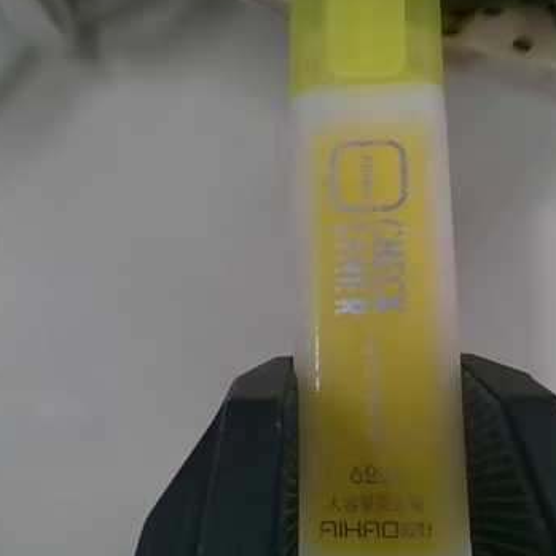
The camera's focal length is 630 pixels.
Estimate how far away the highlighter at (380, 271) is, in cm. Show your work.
True size ≈ 2.2 cm
Opposite edges: (302, 276), (453, 267)
Size in the image = sqrt((453 - 302)^2 + (276 - 267)^2) = 151 px
Depth = focal length * true size / size in the image = 630 * 2.2 / 151 = 9.2 cm
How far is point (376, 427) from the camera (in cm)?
8.6
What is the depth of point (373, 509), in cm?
8.6
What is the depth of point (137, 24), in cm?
17.2
